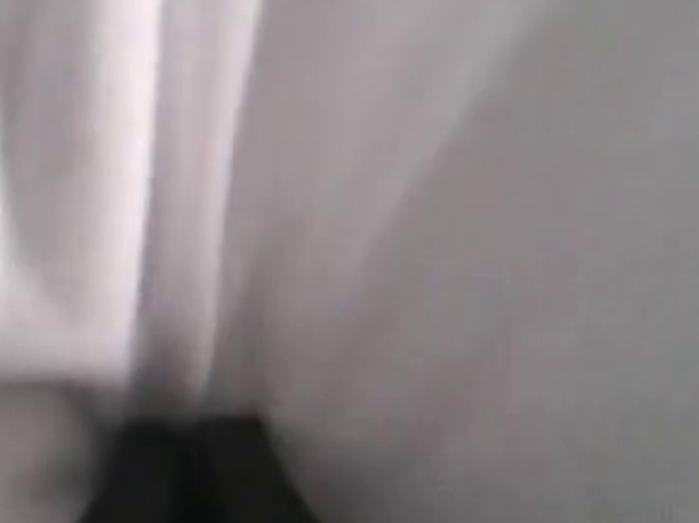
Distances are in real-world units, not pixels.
The distance separating point column 690, row 125 and point column 347, row 341 is roughly 4 centimeters.
Point column 347, row 341 is at a depth of 11 centimeters.
Point column 106, row 34 is at a depth of 10 centimeters.
Point column 517, row 142 lies at roughly 11 centimeters from the camera.
The 3D distance between point column 114, row 277 and point column 553, row 375 comes to 4 centimeters.
From where the picture was taken, point column 154, row 188 is about 10 centimeters away.
